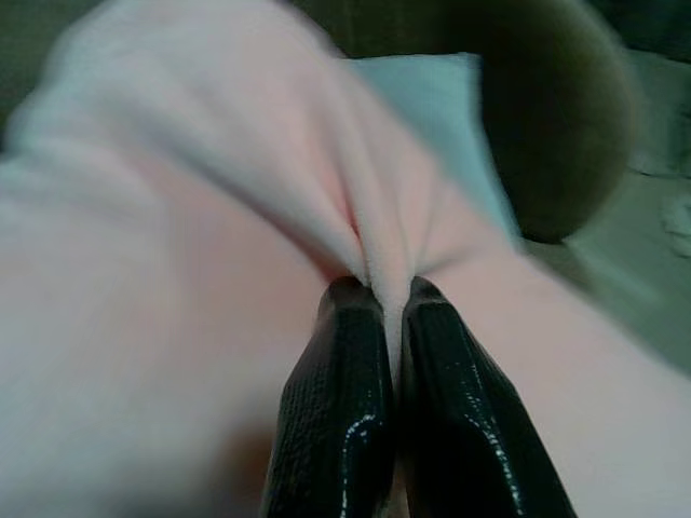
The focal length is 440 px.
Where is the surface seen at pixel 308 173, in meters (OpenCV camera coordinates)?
(-0.008, -0.020, 0.106)

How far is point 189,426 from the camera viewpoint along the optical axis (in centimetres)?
9.0

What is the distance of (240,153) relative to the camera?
11.6 cm

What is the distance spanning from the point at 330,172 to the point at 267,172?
0.68 inches

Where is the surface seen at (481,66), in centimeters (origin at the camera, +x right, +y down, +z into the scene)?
(19.1, -25.8, 59.7)

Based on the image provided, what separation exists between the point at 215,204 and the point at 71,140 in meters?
0.056

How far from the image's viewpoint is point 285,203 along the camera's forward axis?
107mm

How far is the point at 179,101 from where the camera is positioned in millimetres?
129

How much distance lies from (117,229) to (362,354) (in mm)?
90

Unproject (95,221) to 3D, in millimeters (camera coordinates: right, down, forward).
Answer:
(-71, -10, 126)

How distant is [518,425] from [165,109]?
0.400ft

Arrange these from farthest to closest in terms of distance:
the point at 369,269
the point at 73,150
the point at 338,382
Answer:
the point at 73,150, the point at 369,269, the point at 338,382

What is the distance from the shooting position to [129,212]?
0.126m

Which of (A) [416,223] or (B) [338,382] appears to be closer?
(B) [338,382]

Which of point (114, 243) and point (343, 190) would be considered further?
point (114, 243)

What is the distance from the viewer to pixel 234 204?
0.117 meters

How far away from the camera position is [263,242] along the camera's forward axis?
11.2 cm

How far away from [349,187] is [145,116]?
0.237 feet

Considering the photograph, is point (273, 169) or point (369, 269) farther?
point (273, 169)

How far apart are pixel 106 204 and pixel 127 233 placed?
0.043 ft

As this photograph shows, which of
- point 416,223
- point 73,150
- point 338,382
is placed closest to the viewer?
point 338,382

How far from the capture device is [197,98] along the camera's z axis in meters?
0.128

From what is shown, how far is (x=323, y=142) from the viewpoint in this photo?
0.359ft
